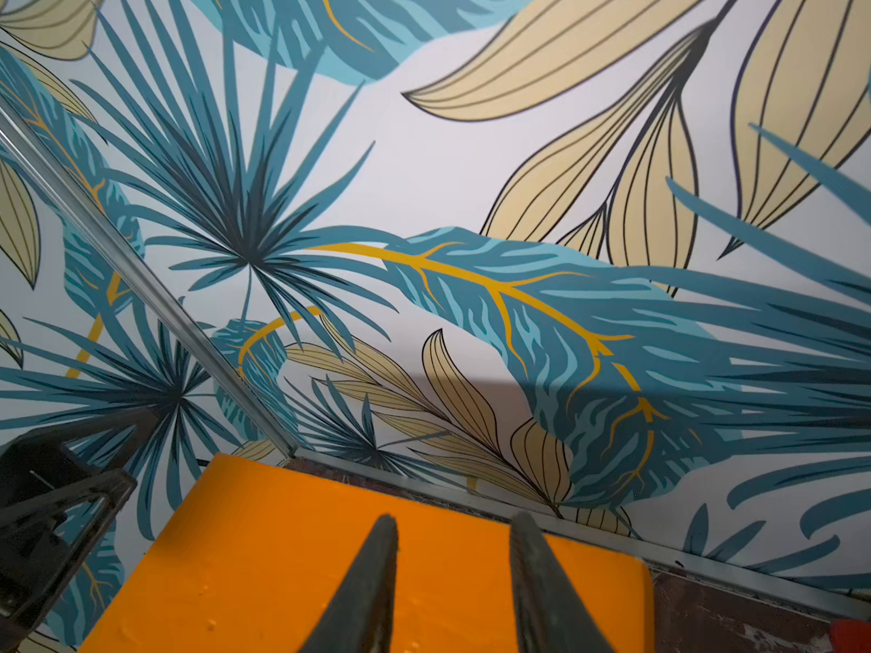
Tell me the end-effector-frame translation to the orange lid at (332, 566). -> left: 0.077 meters, down: 0.147 meters and forward: 0.081 meters
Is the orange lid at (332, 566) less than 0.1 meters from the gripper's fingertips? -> no
